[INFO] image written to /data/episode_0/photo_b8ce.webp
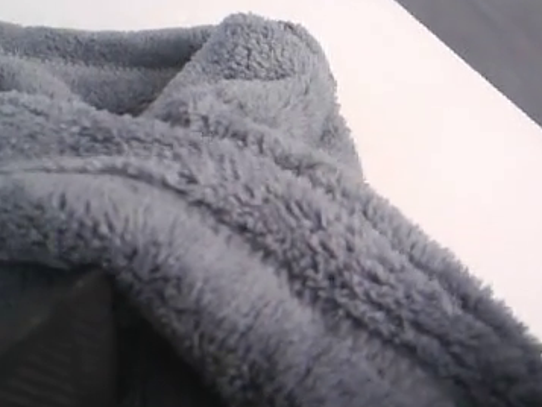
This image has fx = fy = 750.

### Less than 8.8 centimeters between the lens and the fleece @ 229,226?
No

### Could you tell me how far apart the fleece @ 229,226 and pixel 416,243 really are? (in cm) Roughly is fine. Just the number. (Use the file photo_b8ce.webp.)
4

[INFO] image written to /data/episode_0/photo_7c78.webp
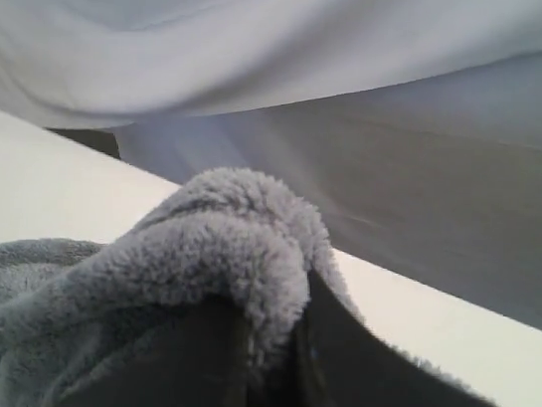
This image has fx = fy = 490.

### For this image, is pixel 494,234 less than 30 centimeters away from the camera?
No

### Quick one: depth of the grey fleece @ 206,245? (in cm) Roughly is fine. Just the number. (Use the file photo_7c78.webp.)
10

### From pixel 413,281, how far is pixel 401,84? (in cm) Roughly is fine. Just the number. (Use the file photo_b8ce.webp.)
22

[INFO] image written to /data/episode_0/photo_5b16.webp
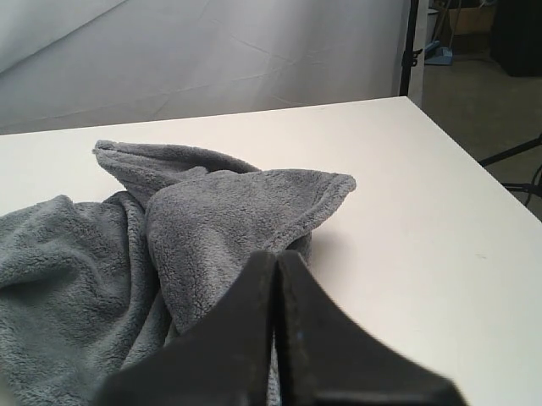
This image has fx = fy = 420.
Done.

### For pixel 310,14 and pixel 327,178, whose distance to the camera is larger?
pixel 310,14

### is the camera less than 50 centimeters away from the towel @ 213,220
Yes

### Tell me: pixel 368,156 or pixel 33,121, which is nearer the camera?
pixel 368,156

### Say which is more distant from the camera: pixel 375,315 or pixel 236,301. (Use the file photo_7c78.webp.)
pixel 375,315

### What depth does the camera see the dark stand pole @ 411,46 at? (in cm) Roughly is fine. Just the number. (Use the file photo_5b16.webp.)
106

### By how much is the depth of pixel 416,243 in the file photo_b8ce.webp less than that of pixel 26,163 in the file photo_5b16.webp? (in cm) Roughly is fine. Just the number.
43

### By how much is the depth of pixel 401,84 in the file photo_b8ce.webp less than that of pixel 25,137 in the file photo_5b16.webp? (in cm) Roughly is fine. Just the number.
30

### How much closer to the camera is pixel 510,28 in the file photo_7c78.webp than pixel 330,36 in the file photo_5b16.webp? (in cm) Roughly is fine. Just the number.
45

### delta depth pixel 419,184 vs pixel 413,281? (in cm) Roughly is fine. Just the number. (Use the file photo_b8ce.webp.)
17

